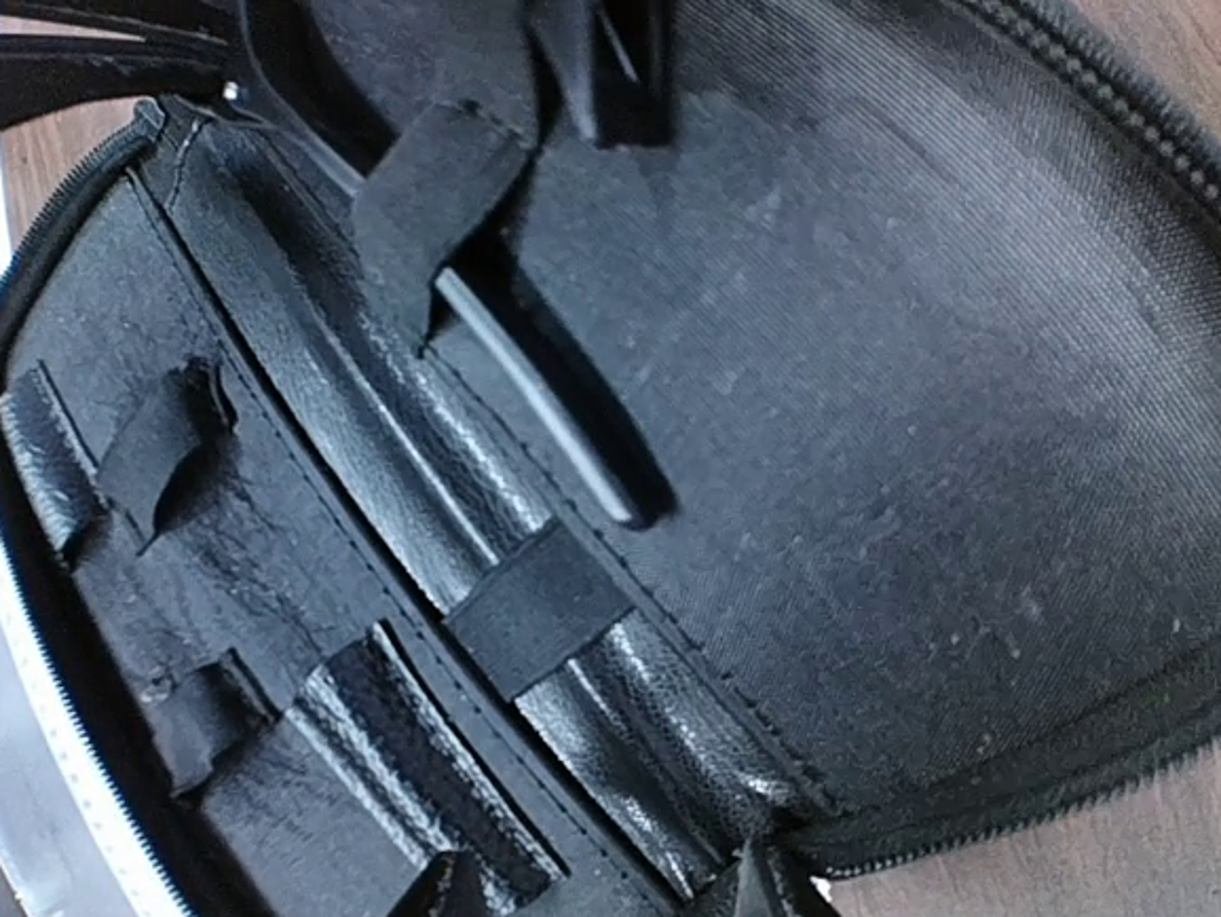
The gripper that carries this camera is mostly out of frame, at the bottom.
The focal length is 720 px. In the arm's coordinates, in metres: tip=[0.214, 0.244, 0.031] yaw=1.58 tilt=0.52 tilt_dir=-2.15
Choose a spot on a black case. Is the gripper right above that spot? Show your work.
Black case: pixel (905, 334)
Spot straight below the gripper: (645, 838)
Error right in the image ≈ 0.034 m
Error up in the image ≈ 0.075 m
Image right, in the arm's axes = (cos(yaw), sin(yaw)) = (cos(1.58), sin(1.58)) = (-0.009, 1.000)
Image up, in the arm's axes = (-sin(yaw), cos(yaw)) = (-1.000, -0.009)
Move = error right × image right + error up × image up = 0.034 × (-0.009, 1.000) + 0.075 × (-1.000, -0.009) = (-0.075, 0.033) m
Target = tip + move = (0.214, 0.244) + (-0.075, 0.033) = (0.139, 0.277) m
Distance to move = √((-0.075)² + 0.033²) = 0.082 m
Lined up (within 0.02 m)? 0.082 ≥ 0.02, so no
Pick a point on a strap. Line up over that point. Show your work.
Strap: pixel (548, 601)
Spot straight below the gripper: (645, 838)
Error right in the image ≈ -0.016 m
Error up in the image ≈ 0.038 m
Image right, in the arm's axes = (cos(yaw), sin(yaw)) = (cos(1.58), sin(1.58)) = (-0.009, 1.000)
Image up, in the arm's axes = (-sin(yaw), cos(yaw)) = (-1.000, -0.009)
Move = error right × image right + error up × image up = -0.016 × (-0.009, 1.000) + 0.038 × (-1.000, -0.009) = (-0.038, -0.016) m
Target = tip + move = (0.214, 0.244) + (-0.038, -0.016) = (0.176, 0.228) m
Distance to move = √((-0.038)² + (-0.016)²) = 0.041 m
Lined up before the move (within 0.02 m)? 0.041 ≥ 0.02, so no
